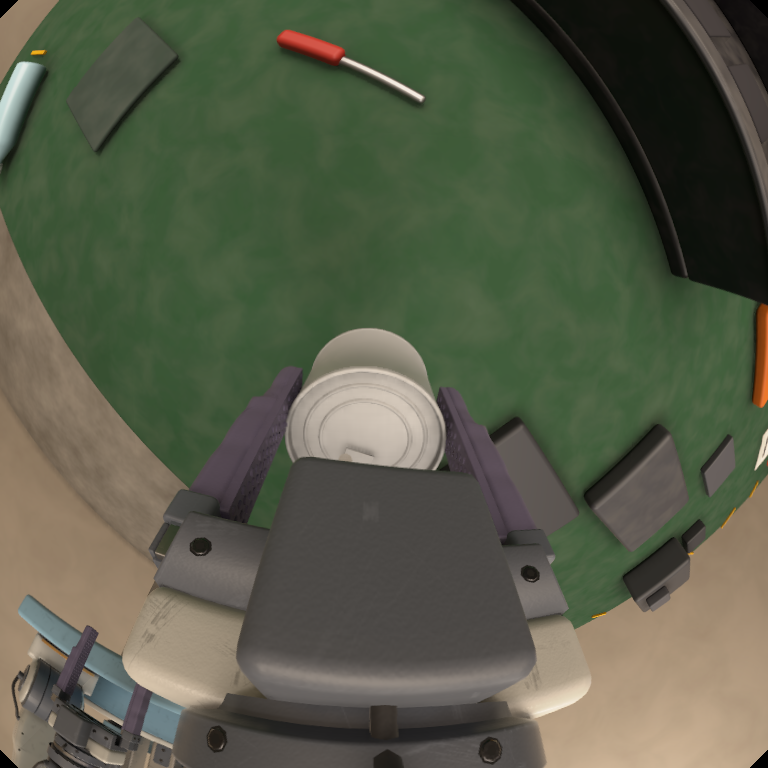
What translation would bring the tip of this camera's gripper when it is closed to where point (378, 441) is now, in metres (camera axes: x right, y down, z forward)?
(0.005, 0.022, -0.024)

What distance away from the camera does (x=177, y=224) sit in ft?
0.776

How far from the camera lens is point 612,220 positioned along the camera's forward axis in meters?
0.237

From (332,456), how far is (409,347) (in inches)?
3.00

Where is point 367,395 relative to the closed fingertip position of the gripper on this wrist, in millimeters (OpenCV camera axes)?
(0, 1, -34)

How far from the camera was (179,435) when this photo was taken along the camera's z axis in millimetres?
334

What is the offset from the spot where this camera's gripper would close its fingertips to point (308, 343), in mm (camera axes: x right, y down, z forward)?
(-63, -42, 123)

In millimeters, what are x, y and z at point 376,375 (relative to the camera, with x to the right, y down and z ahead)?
(-3, -3, 131)

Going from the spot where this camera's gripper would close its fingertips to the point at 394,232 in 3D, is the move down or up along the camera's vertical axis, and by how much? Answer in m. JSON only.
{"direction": "up", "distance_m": 0.133}

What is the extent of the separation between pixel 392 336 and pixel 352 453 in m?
0.072

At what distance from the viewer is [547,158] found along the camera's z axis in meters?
0.217

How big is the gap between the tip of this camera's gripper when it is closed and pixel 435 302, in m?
0.143

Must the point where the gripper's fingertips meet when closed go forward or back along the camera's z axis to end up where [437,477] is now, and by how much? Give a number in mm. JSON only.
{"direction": "back", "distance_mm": 120}

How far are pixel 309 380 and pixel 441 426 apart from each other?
62mm

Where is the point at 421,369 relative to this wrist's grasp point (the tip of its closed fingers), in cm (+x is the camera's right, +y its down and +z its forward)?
(2.7, -1.1, -0.4)

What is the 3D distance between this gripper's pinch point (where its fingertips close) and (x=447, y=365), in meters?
0.152

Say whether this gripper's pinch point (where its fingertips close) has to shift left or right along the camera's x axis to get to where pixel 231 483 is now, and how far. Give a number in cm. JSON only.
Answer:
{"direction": "left", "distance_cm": 3.6}

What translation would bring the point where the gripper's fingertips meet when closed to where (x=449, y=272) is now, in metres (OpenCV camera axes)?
(0.065, -0.102, 0.097)

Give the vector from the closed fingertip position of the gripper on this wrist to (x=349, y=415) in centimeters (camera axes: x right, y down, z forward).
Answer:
(-0.8, 1.0, -3.0)

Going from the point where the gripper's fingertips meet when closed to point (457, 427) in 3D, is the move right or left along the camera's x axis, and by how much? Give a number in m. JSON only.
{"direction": "right", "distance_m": 0.038}
